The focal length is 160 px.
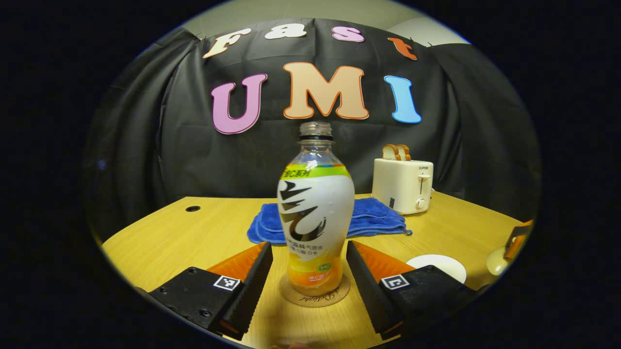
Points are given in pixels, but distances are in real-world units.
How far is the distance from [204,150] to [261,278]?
2.125 ft

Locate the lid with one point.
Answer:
(497, 260)

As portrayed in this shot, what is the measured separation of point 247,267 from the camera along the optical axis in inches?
3.53

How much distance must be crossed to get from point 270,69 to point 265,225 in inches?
26.97

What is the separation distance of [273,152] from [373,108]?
1.542 ft

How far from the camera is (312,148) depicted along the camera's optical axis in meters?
0.11

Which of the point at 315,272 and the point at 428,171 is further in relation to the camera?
the point at 428,171

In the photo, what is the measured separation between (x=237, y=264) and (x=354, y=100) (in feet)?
2.23

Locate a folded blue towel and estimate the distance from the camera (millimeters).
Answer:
(374, 218), 292 millimeters

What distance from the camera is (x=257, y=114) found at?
541 millimetres

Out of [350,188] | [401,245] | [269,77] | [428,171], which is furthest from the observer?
[269,77]

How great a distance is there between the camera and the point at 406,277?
6.1 cm

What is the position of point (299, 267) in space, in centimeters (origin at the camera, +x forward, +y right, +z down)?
(11.9, -1.1, 9.2)

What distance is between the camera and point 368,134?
582 millimetres

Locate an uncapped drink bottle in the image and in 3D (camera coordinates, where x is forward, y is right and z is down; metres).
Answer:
[316,203], at (0.097, 0.003, 0.019)

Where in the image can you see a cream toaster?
(402, 185)

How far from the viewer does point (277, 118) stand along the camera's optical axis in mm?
552

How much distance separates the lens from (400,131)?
59.0 centimetres

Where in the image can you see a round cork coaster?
[314, 301]

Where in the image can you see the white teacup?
(437, 265)

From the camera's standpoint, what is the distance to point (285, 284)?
0.496 ft

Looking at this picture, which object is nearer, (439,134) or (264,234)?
(264,234)

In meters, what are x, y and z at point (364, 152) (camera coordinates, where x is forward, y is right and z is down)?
(0.592, 0.217, -0.118)
